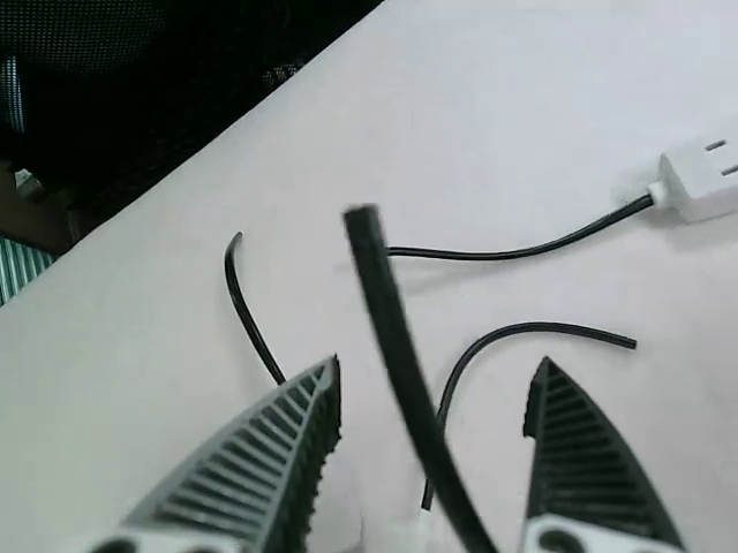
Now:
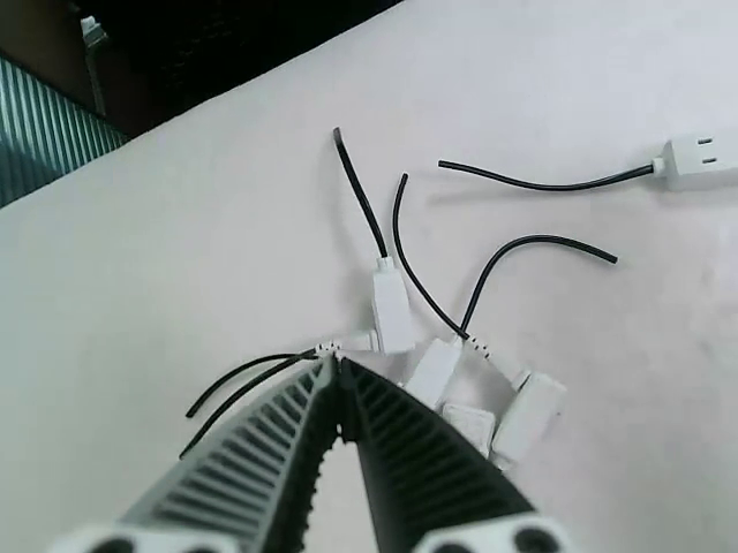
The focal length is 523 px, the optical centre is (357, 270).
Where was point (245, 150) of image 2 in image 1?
[144, 277]
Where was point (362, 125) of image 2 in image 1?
[273, 219]
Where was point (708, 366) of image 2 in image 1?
out of view
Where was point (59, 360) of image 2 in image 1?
out of view
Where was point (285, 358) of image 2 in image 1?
out of view
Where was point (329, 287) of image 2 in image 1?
hidden
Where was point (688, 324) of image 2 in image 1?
out of view
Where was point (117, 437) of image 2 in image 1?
out of view
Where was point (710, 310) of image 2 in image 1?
out of view
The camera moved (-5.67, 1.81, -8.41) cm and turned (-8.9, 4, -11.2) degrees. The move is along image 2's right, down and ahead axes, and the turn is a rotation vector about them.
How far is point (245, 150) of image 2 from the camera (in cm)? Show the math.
Match in image 1: (144, 277)
Lens distortion: small
With the camera's turn undone = (144, 277) rotated by (8.9, -4, 11.2) degrees = (107, 147)
Parallax in x = 107 − 245 = -138 px
Pixels from centre = 107 − 357 = -250 px
Depth = (focal length × move right − pixels from centre × move ahead) / parallax = (523 × (-5.67) − (-250) × (-8.41)) / (-138) = (-2965.41 − 2102.5) / (-138) = -5067.91 / (-138) = 36.7 cm
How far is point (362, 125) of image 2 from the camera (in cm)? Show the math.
Match in image 1: (273, 219)
Lens distortion: small
With the camera's turn undone = (273, 219) rotated by (8.9, -4, 11.2) degrees = (252, 114)
Parallax in x = 252 − 362 = -110 px
Pixels from centre = 252 − 357 = -105 px
Depth = (focal length × move right − pixels from centre × move ahead) / parallax = (523 × (-5.67) − (-105) × (-8.41)) / (-110) = (-2965.41 − 883.05) / (-110) = -3848.46 / (-110) = 35.0 cm
